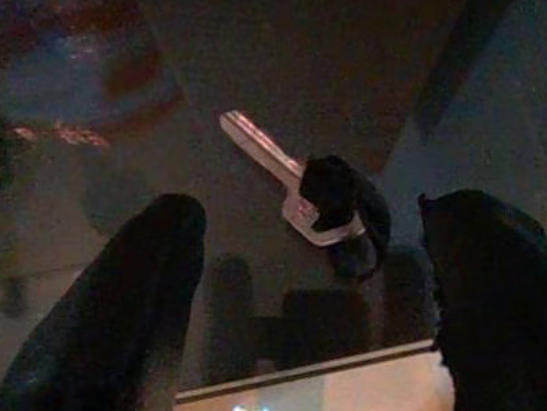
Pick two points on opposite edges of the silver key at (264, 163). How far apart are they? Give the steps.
True span ~ 4.9 cm
Endpoints: (220, 123), (345, 239)
Span in pixels = sqrt((345 - 220)**2 + (239 - 123)**2) = 171 px
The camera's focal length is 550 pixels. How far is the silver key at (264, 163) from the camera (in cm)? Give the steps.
Distance from the camera = focal length * true span / span in pixels = 550 * 4.9 / 171 = 15.8 cm
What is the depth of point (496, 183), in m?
0.154
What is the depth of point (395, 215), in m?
0.151
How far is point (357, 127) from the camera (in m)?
0.160
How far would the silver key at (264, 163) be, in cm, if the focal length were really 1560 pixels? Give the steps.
Distance from the camera = focal length * true span / span in pixels = 1560 * 4.9 / 171 = 44.7 cm
